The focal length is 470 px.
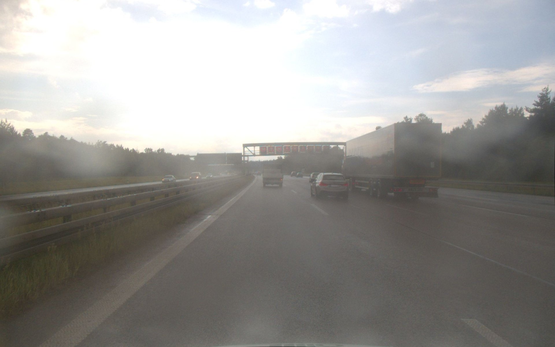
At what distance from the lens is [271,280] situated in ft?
21.8

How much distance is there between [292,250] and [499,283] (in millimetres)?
3932

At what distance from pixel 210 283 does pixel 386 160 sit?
18.5m

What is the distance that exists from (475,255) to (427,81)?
612 inches

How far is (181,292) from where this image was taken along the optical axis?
6.08 m

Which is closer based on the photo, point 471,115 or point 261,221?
point 261,221

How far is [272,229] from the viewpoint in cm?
1300

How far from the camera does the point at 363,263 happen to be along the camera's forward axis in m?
7.91

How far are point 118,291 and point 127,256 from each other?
8.19ft

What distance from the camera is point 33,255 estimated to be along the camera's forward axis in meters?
6.22

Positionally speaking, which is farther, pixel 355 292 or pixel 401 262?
pixel 401 262

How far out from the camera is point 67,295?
5.90 metres

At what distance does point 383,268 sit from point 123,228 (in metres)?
5.10

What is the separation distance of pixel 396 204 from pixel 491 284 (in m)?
17.3

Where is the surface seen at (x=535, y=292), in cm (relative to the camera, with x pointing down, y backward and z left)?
(154, -620, -337)

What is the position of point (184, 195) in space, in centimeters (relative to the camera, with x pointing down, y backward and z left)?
(86, -1724, 359)

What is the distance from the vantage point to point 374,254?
350 inches

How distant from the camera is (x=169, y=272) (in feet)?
23.7

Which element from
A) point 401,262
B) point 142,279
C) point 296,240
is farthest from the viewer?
point 296,240

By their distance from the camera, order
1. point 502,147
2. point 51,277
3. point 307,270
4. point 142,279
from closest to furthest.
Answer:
point 51,277 < point 142,279 < point 307,270 < point 502,147

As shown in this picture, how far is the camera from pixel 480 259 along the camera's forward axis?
8309 millimetres

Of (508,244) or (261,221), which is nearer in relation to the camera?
(508,244)

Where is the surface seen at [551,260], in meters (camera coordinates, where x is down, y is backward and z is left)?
(1.55, -8.42, -4.87)
